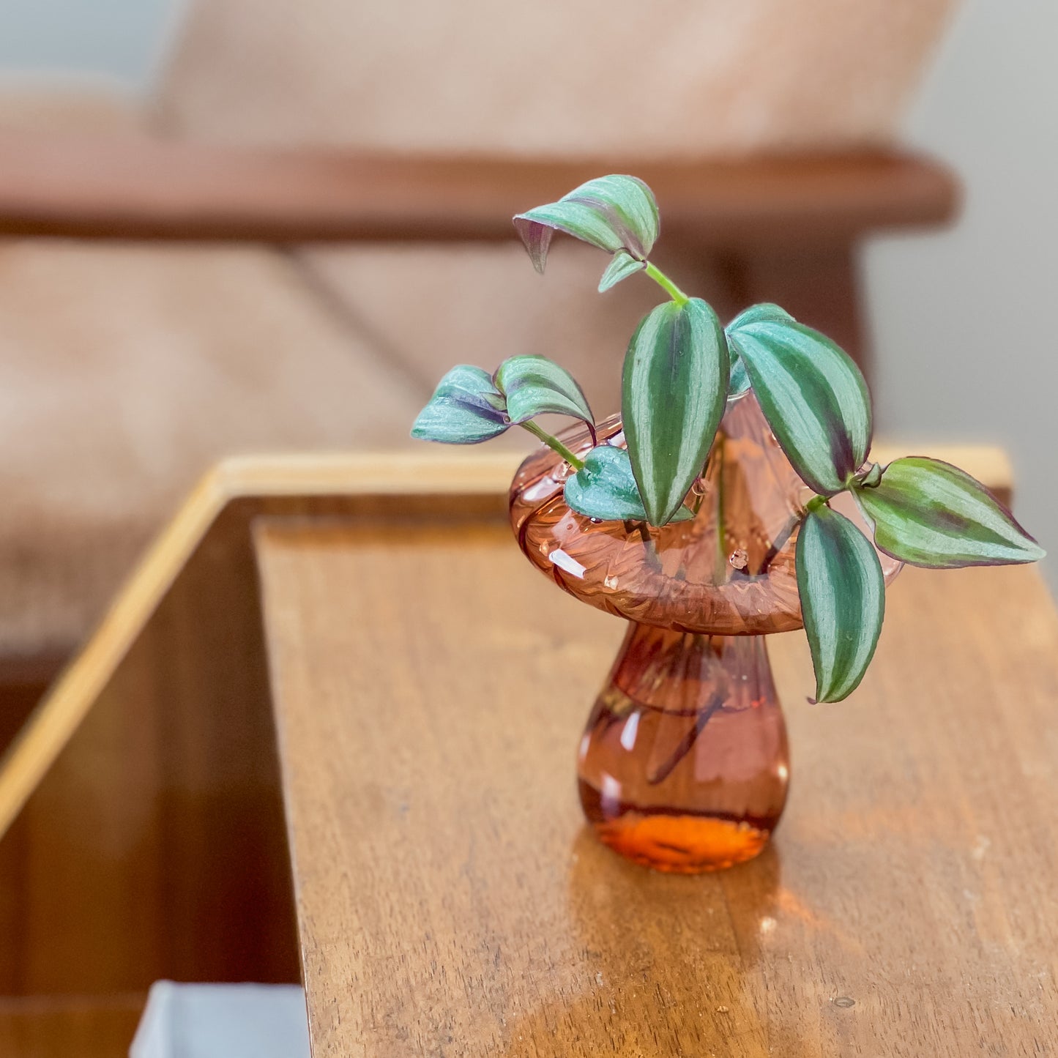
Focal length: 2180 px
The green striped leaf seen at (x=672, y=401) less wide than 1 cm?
Nope
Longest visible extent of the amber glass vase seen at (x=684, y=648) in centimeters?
Approx. 12.7 cm
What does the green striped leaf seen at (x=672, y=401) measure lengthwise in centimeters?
Approx. 5.0 cm
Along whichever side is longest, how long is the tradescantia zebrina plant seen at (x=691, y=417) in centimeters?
Approx. 14.0 cm
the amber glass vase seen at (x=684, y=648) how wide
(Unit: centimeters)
Approx. 7.7 cm
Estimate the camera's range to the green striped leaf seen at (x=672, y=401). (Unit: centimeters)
Approx. 48.5 cm
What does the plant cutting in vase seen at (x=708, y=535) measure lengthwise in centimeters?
Approx. 16.9 cm
